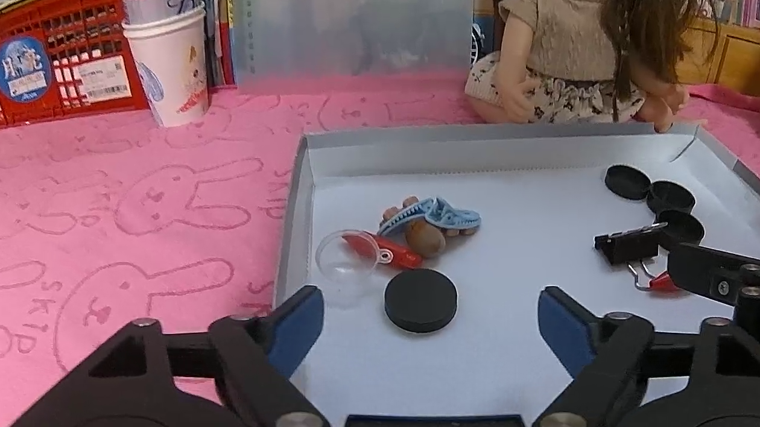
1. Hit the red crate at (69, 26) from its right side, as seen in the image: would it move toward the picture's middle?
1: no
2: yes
1
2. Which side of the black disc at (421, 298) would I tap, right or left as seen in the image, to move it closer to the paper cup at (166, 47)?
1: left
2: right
2
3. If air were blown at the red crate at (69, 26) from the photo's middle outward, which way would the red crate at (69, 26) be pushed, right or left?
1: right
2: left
2
